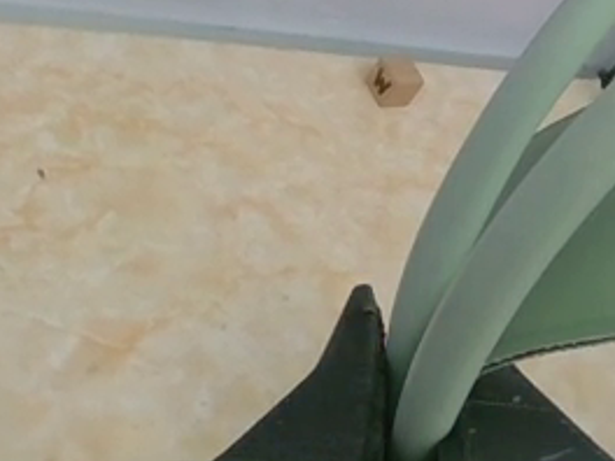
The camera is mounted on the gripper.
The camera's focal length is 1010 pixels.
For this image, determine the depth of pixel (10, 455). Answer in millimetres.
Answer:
540 mm
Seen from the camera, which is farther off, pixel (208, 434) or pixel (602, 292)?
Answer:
pixel (208, 434)
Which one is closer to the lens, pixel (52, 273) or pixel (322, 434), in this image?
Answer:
pixel (322, 434)
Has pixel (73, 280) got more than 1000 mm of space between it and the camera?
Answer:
no
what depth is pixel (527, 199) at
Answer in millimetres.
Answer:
90 mm
